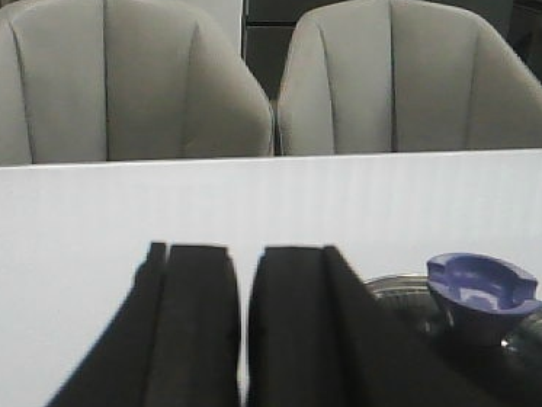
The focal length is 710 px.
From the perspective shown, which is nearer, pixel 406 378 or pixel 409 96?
pixel 406 378

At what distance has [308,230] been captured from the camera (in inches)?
28.93

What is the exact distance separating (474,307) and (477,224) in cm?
43.0

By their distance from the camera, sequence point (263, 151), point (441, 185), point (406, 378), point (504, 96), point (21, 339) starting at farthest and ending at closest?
point (504, 96)
point (263, 151)
point (441, 185)
point (21, 339)
point (406, 378)

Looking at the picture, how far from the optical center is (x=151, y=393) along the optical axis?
8.2cm

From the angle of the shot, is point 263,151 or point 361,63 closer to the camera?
point 263,151

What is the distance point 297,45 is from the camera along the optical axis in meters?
1.174

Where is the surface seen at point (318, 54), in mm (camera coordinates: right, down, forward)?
(80, -248, 1173)

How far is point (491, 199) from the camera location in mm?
835

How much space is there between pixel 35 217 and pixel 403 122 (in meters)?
0.732

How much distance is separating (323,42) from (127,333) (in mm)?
1134

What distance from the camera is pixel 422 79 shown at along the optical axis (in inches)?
48.92

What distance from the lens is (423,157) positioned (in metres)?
0.949

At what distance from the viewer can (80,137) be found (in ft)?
3.644

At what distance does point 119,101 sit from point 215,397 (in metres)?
1.086

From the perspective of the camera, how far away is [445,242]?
72.9cm

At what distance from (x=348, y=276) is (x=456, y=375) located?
0.081 feet

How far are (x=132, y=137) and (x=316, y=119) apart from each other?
0.981ft

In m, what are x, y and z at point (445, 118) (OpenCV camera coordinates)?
(0.304, -0.149, 1.247)

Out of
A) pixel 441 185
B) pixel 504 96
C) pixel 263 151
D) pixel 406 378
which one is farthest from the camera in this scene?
pixel 504 96

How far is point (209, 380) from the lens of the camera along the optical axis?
86mm

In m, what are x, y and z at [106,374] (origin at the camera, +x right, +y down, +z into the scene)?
(-0.019, 0.020, 0.085)

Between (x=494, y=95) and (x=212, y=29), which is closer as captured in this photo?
(x=212, y=29)
